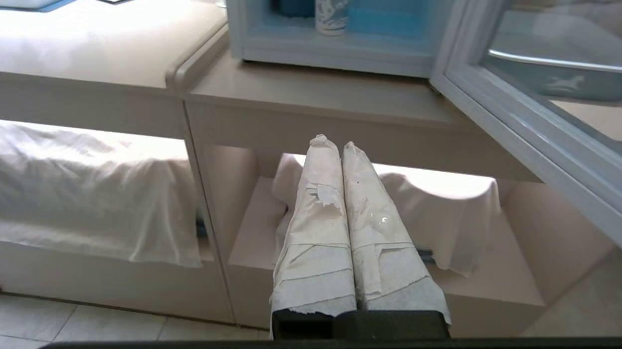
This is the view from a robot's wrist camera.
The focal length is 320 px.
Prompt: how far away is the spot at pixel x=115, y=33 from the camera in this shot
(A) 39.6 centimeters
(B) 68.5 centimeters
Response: B

